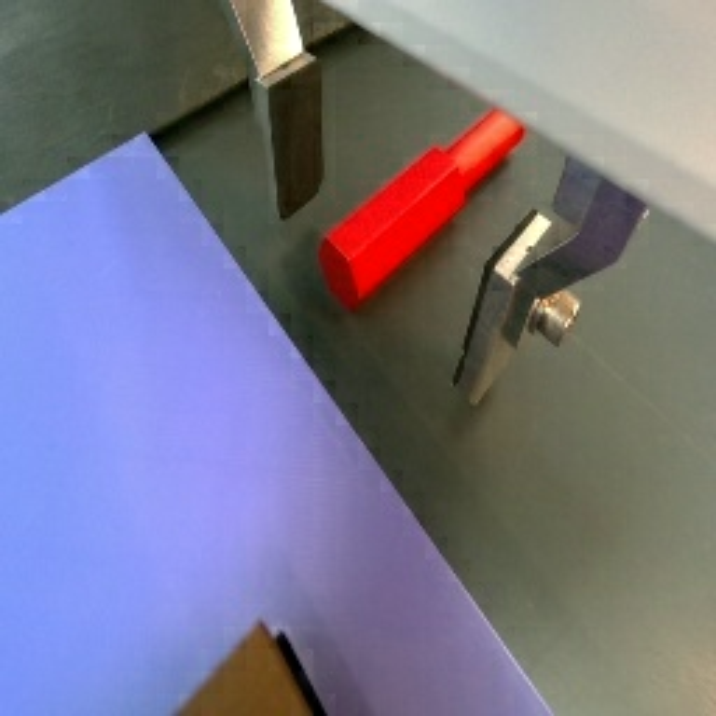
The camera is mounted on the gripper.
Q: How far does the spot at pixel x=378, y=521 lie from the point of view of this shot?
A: approx. 6.8 centimeters
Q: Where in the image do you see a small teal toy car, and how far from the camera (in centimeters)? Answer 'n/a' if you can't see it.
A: n/a
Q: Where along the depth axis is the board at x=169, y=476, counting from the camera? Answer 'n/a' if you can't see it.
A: approx. 7.2 centimeters
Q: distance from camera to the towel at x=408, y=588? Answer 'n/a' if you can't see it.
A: n/a
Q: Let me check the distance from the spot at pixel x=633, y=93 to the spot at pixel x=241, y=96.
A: approx. 20.0 centimeters
